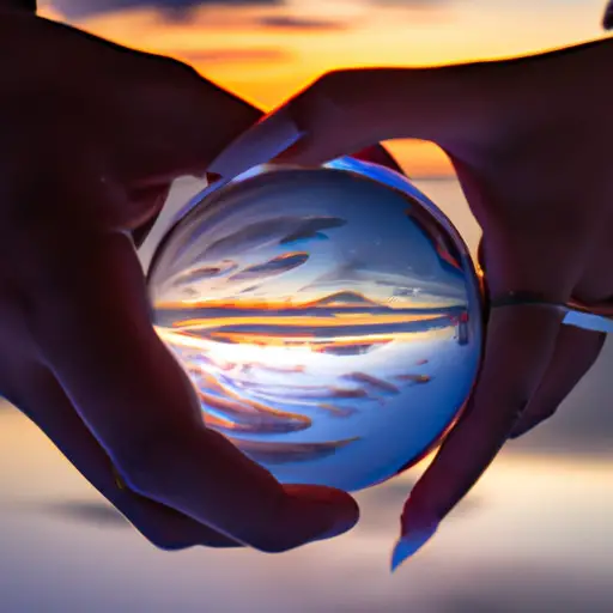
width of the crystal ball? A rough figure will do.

3 inches.

